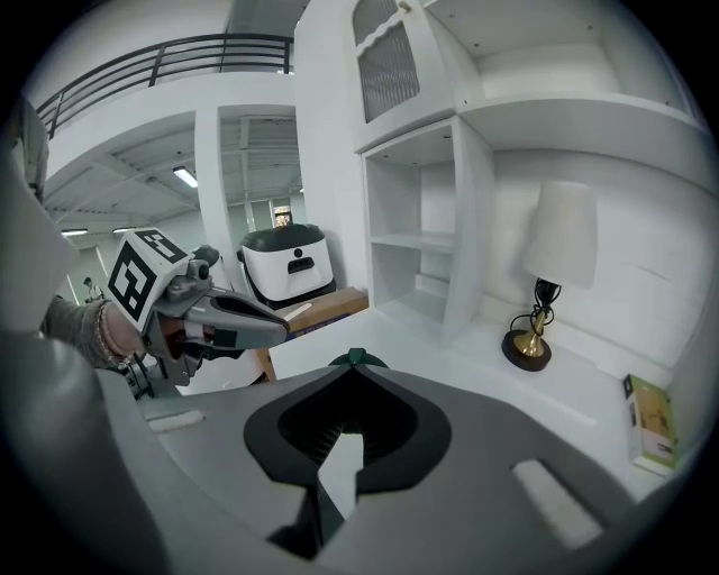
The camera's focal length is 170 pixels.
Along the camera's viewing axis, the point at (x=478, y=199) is 11.2 in out.
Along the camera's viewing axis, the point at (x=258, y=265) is 34.3 in out.
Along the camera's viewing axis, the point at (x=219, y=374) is 27.4 in out.
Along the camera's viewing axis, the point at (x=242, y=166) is 106.8 in out.
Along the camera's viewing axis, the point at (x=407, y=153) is 14.8 in out.
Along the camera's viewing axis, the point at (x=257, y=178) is 135.5 in out.
